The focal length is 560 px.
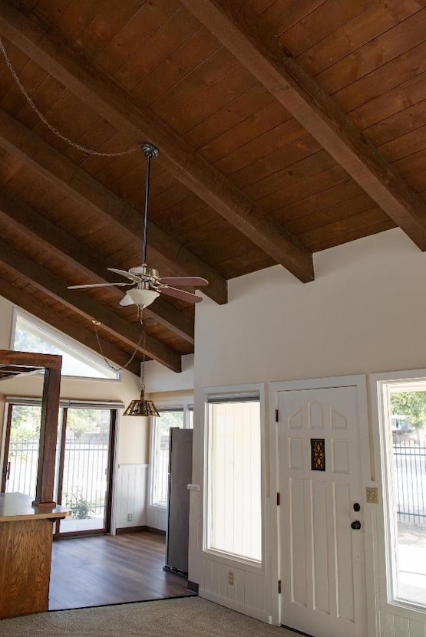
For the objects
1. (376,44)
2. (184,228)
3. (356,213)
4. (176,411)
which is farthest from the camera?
(176,411)

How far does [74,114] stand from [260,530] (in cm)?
404

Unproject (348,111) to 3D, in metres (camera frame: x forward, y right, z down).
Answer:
(3.64, 0.89, -1.36)

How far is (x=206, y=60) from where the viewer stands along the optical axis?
3.65 m

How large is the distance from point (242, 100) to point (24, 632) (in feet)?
14.6

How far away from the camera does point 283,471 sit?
16.5 ft

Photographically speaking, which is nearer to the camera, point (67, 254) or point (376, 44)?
point (376, 44)

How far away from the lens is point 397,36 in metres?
3.13

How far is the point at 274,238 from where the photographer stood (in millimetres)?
4826

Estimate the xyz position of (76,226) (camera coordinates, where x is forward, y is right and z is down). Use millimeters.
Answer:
(6012, -1487, -1003)

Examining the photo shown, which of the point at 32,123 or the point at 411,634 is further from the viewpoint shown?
the point at 32,123

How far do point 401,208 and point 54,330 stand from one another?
5864 millimetres

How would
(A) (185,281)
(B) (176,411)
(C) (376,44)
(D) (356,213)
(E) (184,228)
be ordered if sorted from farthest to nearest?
(B) (176,411), (E) (184,228), (D) (356,213), (A) (185,281), (C) (376,44)

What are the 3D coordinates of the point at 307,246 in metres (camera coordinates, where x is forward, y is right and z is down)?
(5.08, 0.86, -0.66)

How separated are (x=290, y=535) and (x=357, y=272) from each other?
232cm

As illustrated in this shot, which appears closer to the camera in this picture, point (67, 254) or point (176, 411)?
point (67, 254)

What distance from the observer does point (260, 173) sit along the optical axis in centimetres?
444

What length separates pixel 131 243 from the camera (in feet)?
19.8

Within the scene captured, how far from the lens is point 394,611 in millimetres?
4024

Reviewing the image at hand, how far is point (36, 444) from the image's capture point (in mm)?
8239

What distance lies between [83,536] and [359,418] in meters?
5.64

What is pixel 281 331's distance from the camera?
528cm

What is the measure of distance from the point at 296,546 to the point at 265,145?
3322 millimetres
